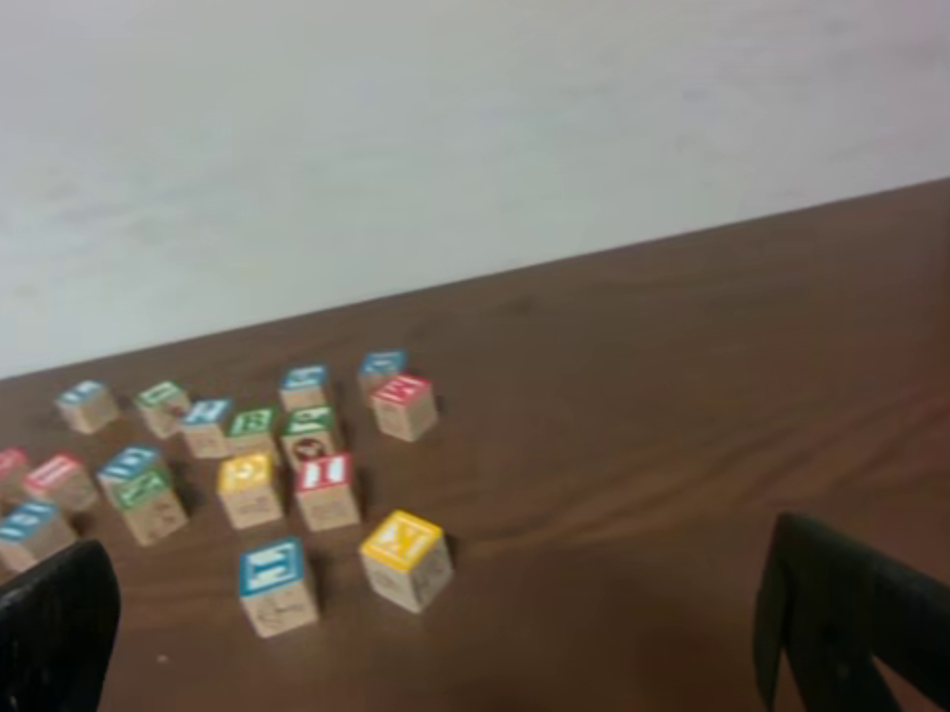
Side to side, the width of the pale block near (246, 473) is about 3.4 centimeters.
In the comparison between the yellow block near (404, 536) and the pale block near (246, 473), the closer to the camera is the yellow block.
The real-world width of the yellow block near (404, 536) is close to 2.8 centimeters.
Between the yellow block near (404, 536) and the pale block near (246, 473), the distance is 11.9 centimeters.
